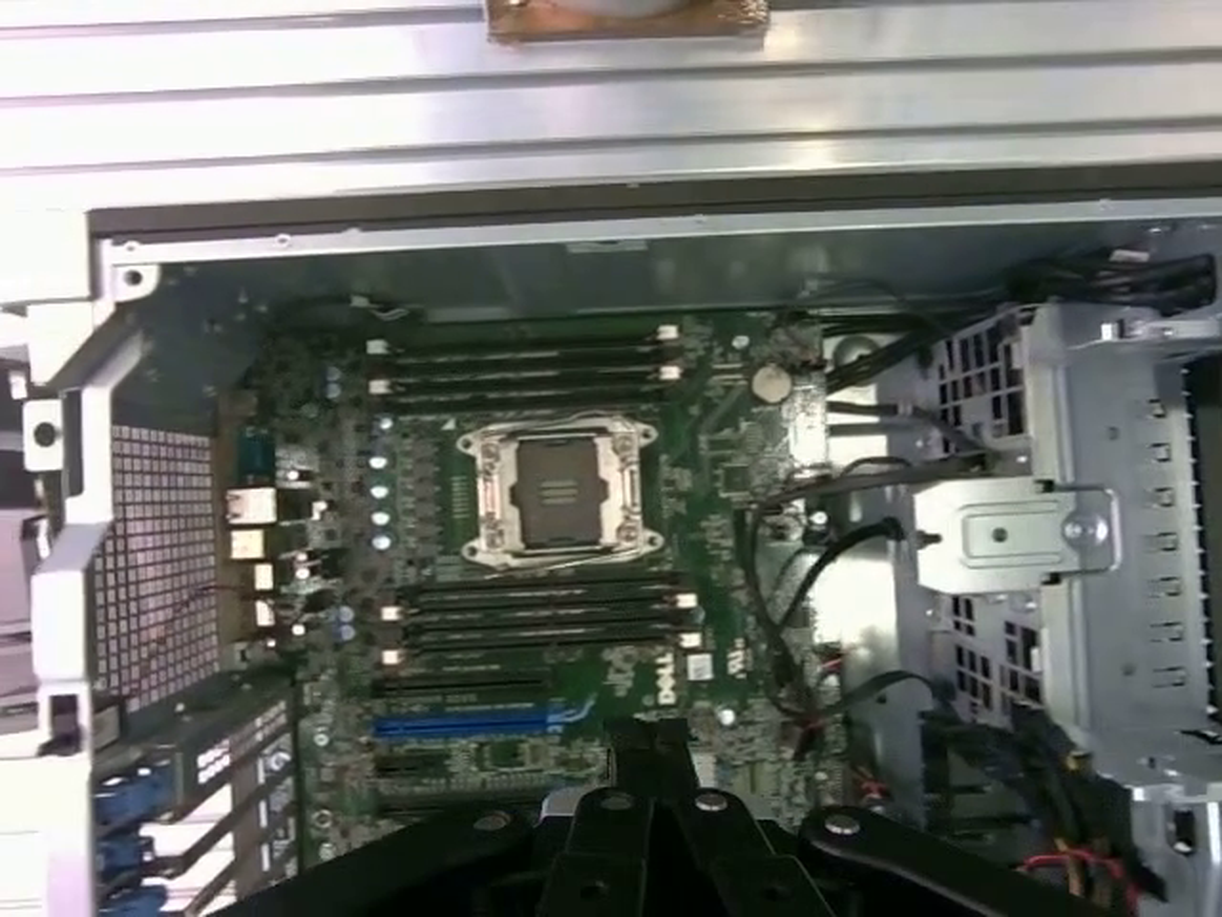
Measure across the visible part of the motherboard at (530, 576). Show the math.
Physical size: about 25.1 cm
Edge pixels: (245, 590), (739, 566)
Size in the image = sqrt((739 - 245)^2 + (590 - 566)^2) = 495 px
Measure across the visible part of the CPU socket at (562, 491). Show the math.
Physical size: about 8.4 cm
Edge pixels: (478, 496), (641, 487)
Size in the image = sqrt((641 - 478)^2 + (496 - 487)^2) = 163 px
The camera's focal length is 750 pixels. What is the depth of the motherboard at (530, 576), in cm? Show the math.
Distance from the camera = focal length * physical size / size in the image = 750 * 25.1 / 495 = 38.0 cm
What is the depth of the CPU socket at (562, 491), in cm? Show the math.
Distance from the camera = focal length * physical size / size in the image = 750 * 8.4 / 163 = 38.7 cm
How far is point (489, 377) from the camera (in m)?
0.393
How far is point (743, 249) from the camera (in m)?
0.273
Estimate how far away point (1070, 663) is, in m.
0.315
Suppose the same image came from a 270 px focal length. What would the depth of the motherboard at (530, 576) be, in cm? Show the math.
Distance from the camera = focal length * physical size / size in the image = 270 * 25.1 / 495 = 13.7 cm
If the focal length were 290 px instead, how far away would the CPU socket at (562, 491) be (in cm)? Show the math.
Distance from the camera = focal length * physical size / size in the image = 290 * 8.4 / 163 = 14.9 cm
